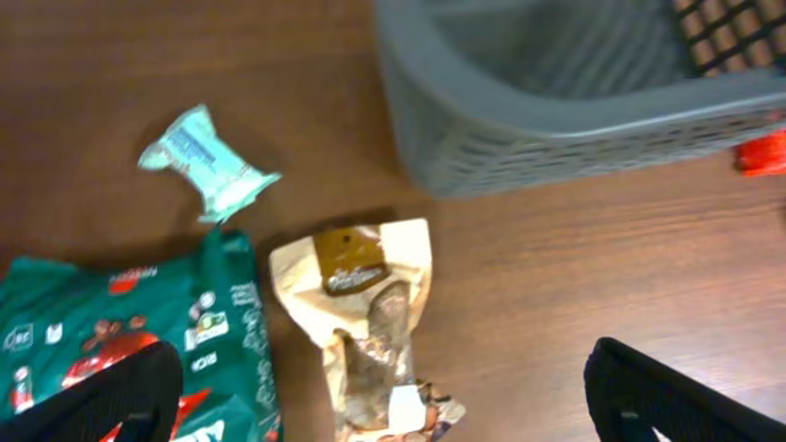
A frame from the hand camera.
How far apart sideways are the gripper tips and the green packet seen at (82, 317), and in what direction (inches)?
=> 9.8 inches to the left
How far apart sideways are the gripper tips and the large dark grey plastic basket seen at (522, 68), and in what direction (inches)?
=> 5.6 inches to the right
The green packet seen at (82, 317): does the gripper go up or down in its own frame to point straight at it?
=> Down
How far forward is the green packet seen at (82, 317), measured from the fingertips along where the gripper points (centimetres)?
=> About 17.8 centimetres
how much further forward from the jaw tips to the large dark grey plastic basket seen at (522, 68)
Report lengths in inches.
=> About 16.1 inches
